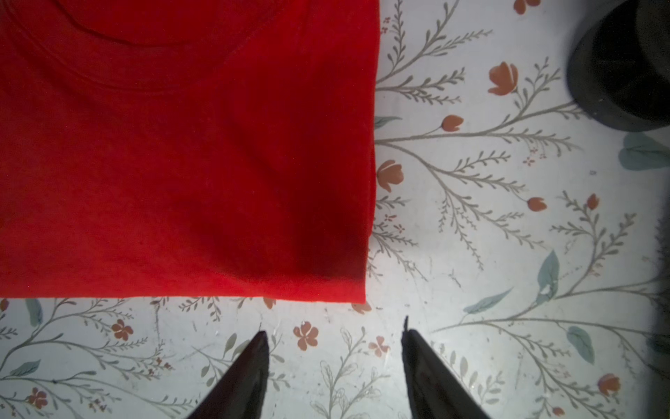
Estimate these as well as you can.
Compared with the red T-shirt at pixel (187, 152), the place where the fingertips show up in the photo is lower.
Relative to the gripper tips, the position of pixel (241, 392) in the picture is lower.
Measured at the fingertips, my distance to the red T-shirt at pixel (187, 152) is 4.7 in.
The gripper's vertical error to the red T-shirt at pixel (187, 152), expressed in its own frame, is 2.2 in up.
